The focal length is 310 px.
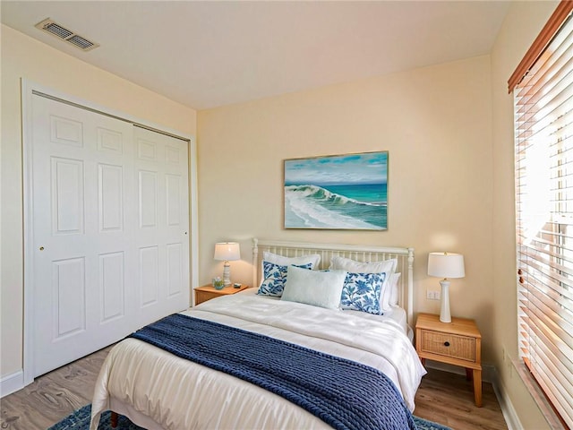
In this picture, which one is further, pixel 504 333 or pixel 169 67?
pixel 169 67

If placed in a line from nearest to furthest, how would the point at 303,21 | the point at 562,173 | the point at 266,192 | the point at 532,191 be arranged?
the point at 562,173 → the point at 532,191 → the point at 303,21 → the point at 266,192

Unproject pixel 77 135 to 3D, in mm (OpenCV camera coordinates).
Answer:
(-1912, -725, 2828)

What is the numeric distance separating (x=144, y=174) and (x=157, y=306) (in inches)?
60.9

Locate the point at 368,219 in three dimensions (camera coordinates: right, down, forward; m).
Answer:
(0.81, 0.05, 3.05)

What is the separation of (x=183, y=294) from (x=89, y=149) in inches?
81.0

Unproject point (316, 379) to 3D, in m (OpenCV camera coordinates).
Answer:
(0.14, 0.77, 1.46)

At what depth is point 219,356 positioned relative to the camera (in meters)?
1.69

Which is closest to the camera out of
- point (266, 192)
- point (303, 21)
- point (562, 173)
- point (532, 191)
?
point (562, 173)

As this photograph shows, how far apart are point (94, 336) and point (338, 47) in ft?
11.3

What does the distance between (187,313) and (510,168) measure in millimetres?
2513

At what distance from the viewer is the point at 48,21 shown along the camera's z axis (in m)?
2.25

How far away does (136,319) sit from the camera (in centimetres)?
338

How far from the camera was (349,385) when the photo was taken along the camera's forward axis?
1414 mm

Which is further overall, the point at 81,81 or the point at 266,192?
the point at 266,192

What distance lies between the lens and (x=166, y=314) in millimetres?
3760

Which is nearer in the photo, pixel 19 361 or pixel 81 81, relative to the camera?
pixel 19 361

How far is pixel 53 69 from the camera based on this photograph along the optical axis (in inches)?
104

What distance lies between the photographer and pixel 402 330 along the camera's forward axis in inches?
88.7

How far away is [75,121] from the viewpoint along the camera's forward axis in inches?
111

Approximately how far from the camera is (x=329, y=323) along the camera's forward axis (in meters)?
2.12

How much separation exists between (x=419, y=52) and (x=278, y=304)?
2.40m

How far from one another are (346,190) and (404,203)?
57 centimetres
